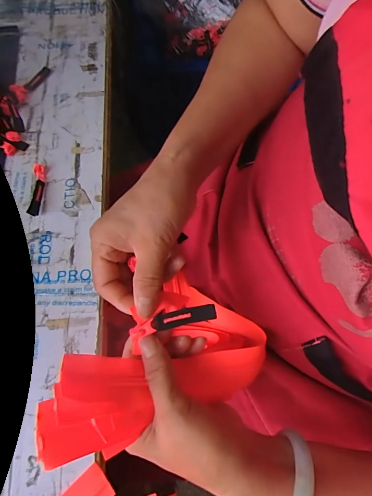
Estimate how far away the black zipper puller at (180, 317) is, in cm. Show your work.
Opposite edges: (151, 324), (215, 309)
Physical span ≈ 5.1 cm
Apparent span = √((215 - 151)² + (324 - 309)²) = 66 px
Focal length ≈ 300 px
Distance from the camera = focal length × physical span / apparent span = 300 × 5.1 / 66 = 23.2 cm
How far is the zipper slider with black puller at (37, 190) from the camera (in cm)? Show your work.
Opposite edges: (41, 164), (33, 216)
Physical span ≈ 6.5 cm
Apparent span = √((41 - 33)² + (216 - 164)²) = 53 px
Distance from the camera = focal length × physical span / apparent span = 300 × 6.5 / 53 = 36.8 cm
